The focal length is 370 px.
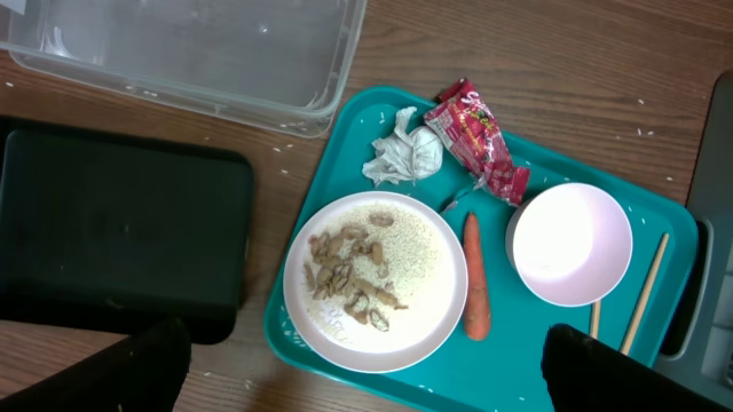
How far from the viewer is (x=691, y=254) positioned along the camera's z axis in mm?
395

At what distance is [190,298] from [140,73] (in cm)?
23.4

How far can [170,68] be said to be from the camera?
37.4cm

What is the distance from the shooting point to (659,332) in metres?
0.401

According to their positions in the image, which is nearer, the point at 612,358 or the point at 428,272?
the point at 612,358

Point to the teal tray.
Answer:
(527, 345)

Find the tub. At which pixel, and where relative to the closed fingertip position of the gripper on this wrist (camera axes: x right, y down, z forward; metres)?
(207, 57), offset (-0.161, -0.185, 0.280)

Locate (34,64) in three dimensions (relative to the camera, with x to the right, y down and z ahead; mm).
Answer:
(-324, -139, 359)

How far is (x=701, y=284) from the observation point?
38.0 cm

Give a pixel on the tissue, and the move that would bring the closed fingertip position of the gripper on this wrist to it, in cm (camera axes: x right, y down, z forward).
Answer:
[401, 155], offset (3.3, -8.4, 26.4)

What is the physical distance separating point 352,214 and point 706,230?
37.2 centimetres

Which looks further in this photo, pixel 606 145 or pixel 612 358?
pixel 606 145

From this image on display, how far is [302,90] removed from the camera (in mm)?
380

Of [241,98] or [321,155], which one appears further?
[321,155]

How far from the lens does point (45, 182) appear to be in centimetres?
37.1

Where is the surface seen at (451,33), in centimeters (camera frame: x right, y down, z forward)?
(8.8, -18.2, 38.9)

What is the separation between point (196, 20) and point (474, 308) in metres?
0.405

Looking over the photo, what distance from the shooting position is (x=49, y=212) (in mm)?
372

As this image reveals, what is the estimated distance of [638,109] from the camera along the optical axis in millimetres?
404

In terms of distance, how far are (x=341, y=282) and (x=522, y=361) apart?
0.222 meters

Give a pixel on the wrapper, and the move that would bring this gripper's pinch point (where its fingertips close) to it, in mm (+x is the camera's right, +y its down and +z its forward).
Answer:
[475,142], offset (107, -97, 269)
